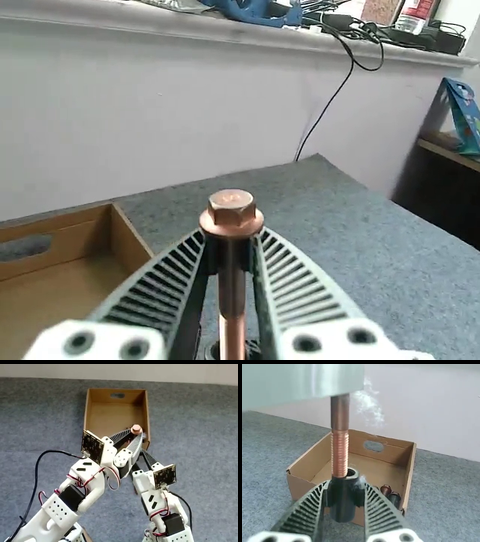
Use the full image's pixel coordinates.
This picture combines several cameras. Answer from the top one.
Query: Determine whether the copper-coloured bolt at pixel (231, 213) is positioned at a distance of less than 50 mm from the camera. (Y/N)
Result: N
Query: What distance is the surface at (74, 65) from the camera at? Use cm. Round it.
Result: 40
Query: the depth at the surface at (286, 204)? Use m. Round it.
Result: 0.58
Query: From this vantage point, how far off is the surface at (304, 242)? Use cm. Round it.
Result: 50
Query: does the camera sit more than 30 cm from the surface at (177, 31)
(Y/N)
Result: Y
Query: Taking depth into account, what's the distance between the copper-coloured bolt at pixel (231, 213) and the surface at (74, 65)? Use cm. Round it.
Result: 37
